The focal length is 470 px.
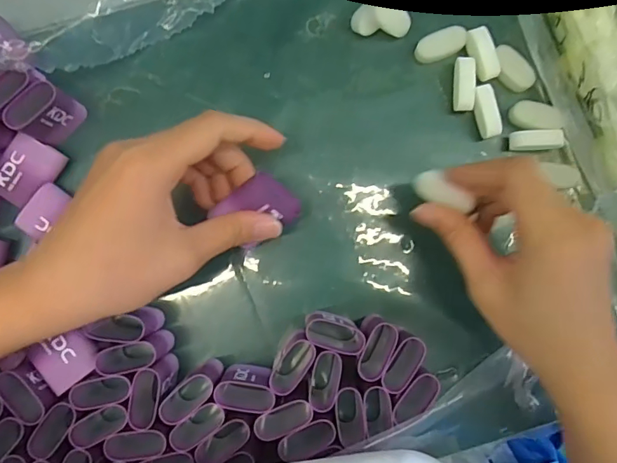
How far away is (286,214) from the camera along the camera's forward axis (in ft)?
0.856

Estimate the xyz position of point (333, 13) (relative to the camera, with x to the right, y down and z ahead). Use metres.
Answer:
(0.017, -0.146, 0.314)

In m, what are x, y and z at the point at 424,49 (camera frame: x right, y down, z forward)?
(0.077, -0.121, 0.314)

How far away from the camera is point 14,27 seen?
314 millimetres

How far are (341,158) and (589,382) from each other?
191 millimetres

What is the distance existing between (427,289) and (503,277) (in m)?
0.087

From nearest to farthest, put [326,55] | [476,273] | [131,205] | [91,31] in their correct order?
[131,205]
[476,273]
[91,31]
[326,55]

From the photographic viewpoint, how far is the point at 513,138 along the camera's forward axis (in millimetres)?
312

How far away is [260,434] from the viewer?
267 millimetres

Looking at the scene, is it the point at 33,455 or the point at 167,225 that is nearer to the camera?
the point at 167,225

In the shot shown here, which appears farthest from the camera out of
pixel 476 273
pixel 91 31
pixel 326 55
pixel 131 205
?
pixel 326 55

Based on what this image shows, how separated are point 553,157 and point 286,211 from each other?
0.193 metres

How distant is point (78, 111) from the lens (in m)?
0.301

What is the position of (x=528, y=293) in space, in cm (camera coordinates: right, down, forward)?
(10.5, 3.0, 22.4)

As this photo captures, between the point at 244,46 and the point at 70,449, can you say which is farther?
the point at 244,46

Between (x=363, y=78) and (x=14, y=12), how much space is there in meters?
0.236

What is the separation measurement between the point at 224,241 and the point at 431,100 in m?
0.177

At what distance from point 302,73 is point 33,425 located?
268 mm

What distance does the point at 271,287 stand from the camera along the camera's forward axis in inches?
12.63

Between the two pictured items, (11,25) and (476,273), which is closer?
(476,273)

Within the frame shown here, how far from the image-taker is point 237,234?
0.245 m

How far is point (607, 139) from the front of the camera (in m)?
0.305

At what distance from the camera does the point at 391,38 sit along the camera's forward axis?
31.6 centimetres
